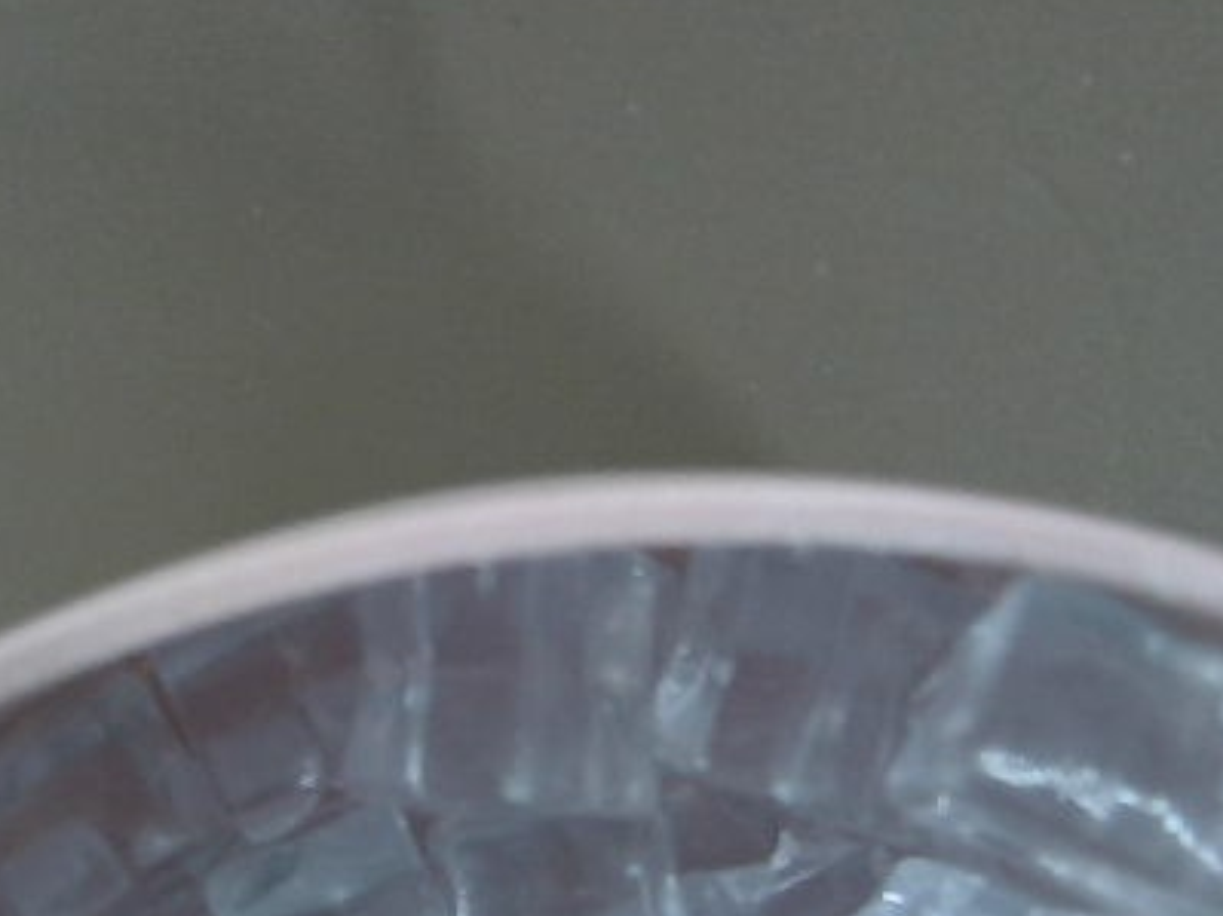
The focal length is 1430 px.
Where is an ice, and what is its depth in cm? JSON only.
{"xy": [1095, 752], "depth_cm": 14.9}
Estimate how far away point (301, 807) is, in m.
0.161
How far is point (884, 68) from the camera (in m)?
0.170
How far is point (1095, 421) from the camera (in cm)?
18.1
